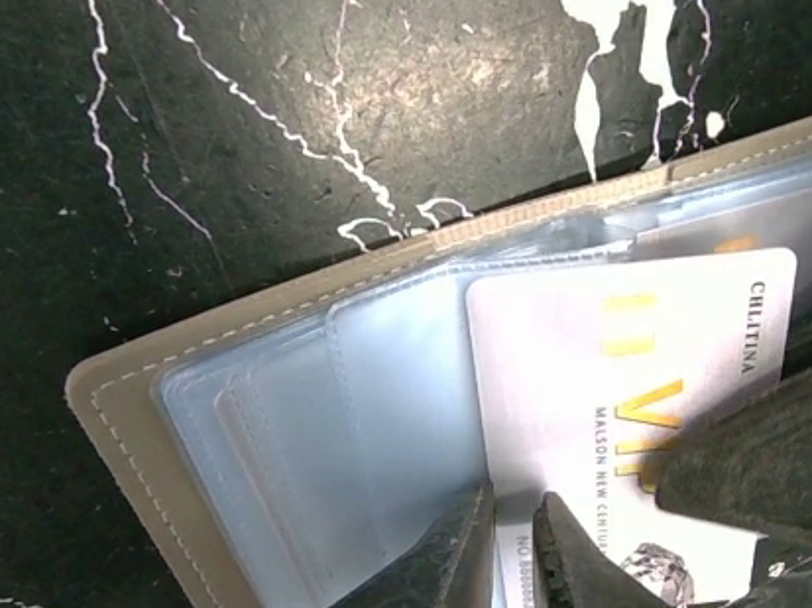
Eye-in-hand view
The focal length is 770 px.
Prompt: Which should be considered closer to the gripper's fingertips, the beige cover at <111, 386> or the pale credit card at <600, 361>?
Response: The pale credit card

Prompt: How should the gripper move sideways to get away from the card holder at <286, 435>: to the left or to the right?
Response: Right

